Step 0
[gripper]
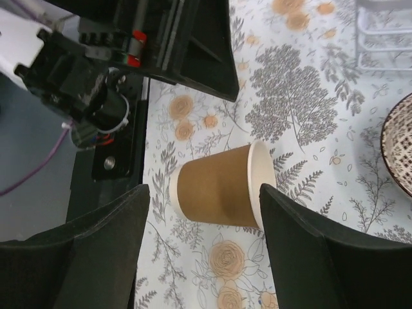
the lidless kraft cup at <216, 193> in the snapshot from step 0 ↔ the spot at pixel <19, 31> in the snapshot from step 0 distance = 25.8 cm.
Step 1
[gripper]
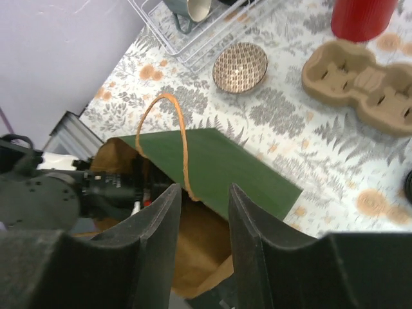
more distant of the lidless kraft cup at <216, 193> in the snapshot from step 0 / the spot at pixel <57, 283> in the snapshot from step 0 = The lidless kraft cup at <216, 193> in the snapshot from step 0.
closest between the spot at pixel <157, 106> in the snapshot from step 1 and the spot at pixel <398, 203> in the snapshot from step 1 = The spot at pixel <398, 203> in the snapshot from step 1.
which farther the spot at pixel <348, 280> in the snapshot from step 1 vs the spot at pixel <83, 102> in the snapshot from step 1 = The spot at pixel <83, 102> in the snapshot from step 1.
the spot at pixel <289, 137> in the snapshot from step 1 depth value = 51.3 cm.
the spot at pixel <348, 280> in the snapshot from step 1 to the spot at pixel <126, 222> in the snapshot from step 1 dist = 7.4 cm.
